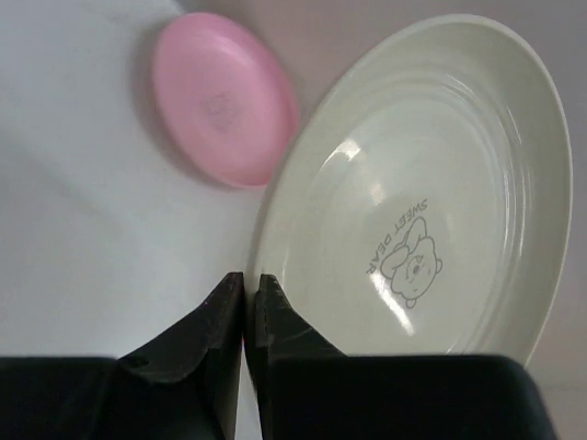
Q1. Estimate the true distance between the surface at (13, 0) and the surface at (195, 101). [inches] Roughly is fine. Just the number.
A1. 7

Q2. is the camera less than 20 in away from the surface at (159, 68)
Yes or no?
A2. yes

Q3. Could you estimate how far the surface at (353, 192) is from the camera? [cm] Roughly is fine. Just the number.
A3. 18

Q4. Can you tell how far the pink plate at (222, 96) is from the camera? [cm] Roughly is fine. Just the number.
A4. 50

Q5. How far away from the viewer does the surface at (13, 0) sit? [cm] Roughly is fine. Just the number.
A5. 35

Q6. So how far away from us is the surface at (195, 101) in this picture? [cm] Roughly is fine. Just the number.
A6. 47

